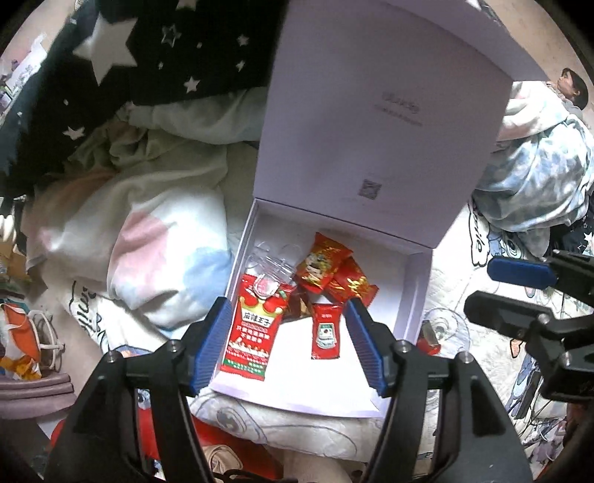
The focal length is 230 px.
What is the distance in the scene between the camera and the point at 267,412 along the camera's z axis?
0.226 metres

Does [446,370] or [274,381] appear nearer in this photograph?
[446,370]

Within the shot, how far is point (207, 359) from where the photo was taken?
8.0cm

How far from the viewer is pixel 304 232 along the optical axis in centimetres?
26.9

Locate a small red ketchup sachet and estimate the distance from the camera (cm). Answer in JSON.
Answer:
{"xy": [326, 330], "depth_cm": 25.7}

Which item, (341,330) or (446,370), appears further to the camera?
(341,330)

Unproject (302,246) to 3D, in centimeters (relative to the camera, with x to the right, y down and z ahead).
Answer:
(1.0, 0.3, 26.5)

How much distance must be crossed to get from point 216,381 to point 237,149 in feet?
0.998

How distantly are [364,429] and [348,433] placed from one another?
0.022 meters

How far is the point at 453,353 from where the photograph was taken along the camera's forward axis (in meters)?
0.254

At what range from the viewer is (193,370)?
6.7 centimetres

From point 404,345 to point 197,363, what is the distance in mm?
80

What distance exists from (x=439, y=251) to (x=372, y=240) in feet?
0.395

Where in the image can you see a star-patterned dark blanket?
(149, 48)

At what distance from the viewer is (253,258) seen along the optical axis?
25.7 cm

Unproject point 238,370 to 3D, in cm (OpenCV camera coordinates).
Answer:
(-6.5, 14.9, 23.4)

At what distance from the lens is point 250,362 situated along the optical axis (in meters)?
0.237

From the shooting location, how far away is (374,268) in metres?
0.276

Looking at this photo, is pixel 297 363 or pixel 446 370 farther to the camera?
pixel 297 363
